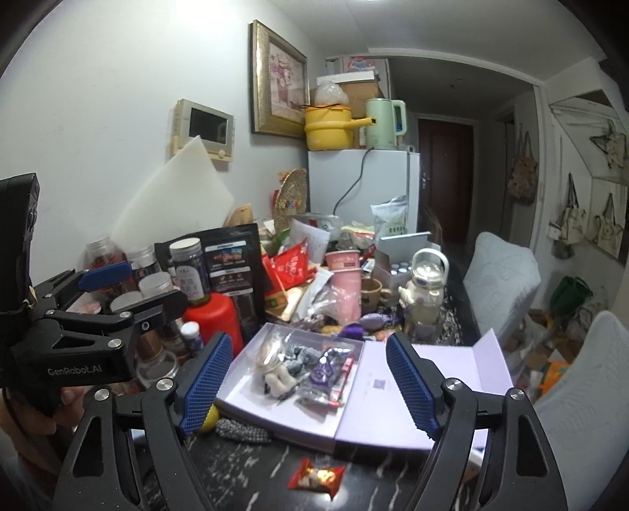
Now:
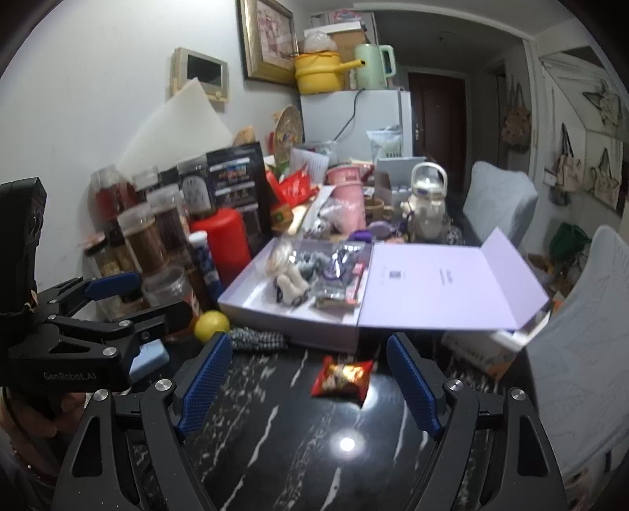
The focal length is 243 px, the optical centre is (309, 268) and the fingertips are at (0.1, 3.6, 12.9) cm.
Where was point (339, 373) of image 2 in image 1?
[313, 475]
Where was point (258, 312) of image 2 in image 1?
[245, 411]
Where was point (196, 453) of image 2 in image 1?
out of view
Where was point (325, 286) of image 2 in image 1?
[310, 388]
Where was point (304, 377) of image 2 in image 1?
[284, 470]
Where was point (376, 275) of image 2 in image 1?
[362, 380]
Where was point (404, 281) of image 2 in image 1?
[388, 392]
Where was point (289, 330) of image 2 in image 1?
[273, 428]
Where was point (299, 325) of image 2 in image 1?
[282, 428]
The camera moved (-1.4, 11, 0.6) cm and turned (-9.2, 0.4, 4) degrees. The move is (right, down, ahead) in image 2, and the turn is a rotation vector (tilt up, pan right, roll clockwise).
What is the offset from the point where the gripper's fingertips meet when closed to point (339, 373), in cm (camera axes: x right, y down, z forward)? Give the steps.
In image 1: (313, 475)
Lens distortion: too large to triangulate
Estimated depth ≈ 27.0 cm
Right of the camera ≈ 3.5 cm
Down from the camera ≈ 12.6 cm
From the fingertips = (right, down, depth) - fingertips = (3.5, 12.6, 27.0) - (0.1, 3.6, 12.9) = (3.4, 9.0, 14.1) cm
If I closed now, would that point be between the fingertips? no
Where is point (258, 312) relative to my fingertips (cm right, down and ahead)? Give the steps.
In image 1: (245, 411)
Lens distortion: too large to triangulate
Estimated depth ≈ 34.0 cm
Right of the camera ≈ -7.4 cm
Down from the camera ≈ 6.4 cm
From the fingertips = (right, down, depth) - fingertips = (-7.4, 6.4, 34.0) - (0.1, 3.6, 12.9) = (-7.5, 2.8, 21.1) cm
If I closed now, would that point be between the fingertips? no
